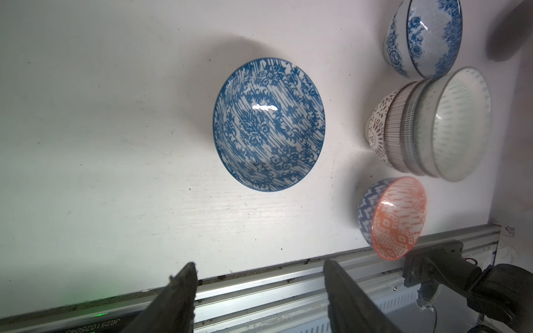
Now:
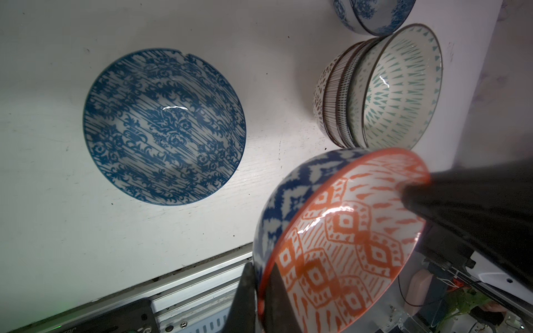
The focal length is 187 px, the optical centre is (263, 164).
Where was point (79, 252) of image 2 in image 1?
[149, 232]
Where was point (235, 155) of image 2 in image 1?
[311, 156]
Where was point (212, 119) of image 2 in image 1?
[288, 127]
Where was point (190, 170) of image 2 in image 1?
[264, 167]
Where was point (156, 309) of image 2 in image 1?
[195, 319]
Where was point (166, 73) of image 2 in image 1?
[267, 81]
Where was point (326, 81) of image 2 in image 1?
[388, 107]
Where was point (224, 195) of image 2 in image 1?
[280, 202]
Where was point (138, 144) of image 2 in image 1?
[230, 136]
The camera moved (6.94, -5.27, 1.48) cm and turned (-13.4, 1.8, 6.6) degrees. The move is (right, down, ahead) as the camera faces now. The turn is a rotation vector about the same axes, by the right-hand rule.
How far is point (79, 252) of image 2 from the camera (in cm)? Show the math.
In image 1: (149, 232)
Lens distortion: small
With the camera's turn undone = (149, 232) rotated by (13.4, -1.8, -6.6) degrees = (154, 199)
Parallax in x = 154 - 79 = 75 px
Pixels from centre = 154 - 263 = -109 px
Depth = (focal length · move right - pixels from centre · move ahead) / parallax = (187 · 6.94 - (-109) · 1.48) / 75 = (1297.78 - (-161.32)) / 75 = 1459.1 / 75 = 19.5 cm
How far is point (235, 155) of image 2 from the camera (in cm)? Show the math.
In image 1: (311, 156)
Lens distortion: small
With the camera's turn undone = (311, 156) rotated by (13.4, -1.8, -6.6) degrees = (303, 106)
Parallax in x = 303 - 235 = 68 px
Pixels from centre = 303 - 263 = 40 px
Depth = (focal length · move right - pixels from centre · move ahead) / parallax = (187 · 6.94 - 40 · 1.48) / 68 = (1297.78 - 59.2) / 68 = 1238.58 / 68 = 18.2 cm
